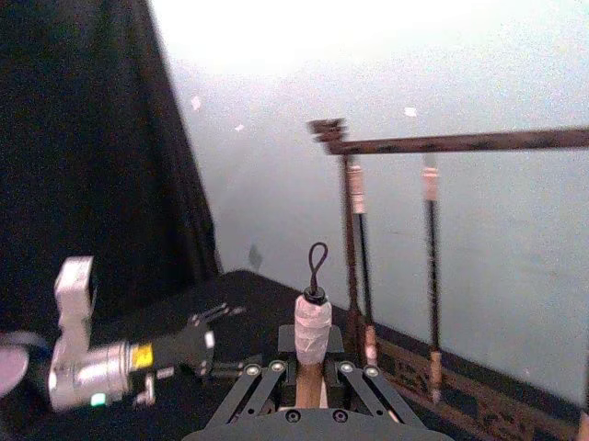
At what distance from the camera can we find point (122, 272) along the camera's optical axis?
943mm

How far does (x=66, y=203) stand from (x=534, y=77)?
927mm

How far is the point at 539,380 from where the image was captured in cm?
45.8

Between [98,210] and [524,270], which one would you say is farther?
[98,210]

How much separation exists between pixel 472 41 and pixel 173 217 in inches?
32.66

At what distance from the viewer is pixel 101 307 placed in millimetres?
920

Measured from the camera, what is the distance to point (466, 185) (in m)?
0.454

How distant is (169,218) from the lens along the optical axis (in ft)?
3.286

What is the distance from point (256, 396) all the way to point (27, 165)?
91.3 centimetres

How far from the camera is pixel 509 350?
476mm

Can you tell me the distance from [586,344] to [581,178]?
193 millimetres

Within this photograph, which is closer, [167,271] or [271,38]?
[271,38]

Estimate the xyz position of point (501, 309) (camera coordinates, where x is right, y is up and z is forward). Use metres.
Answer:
(0.272, -0.115, 0.468)

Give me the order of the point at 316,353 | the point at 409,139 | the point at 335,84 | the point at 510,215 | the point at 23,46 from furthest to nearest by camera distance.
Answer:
the point at 23,46, the point at 335,84, the point at 510,215, the point at 409,139, the point at 316,353

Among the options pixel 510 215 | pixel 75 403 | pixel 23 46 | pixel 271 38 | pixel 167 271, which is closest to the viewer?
pixel 75 403

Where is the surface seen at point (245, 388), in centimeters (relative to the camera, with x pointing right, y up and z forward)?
(-1.6, -5.7, 12.3)

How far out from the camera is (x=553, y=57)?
0.349 m

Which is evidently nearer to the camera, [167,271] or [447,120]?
[447,120]

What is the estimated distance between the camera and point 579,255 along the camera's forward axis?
1.261 feet

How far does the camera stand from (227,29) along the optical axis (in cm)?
71.9

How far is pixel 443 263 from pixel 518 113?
22.0cm

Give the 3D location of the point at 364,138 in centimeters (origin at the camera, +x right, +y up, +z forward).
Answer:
(11.0, 12.6, 55.1)

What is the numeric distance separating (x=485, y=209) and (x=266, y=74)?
449 mm
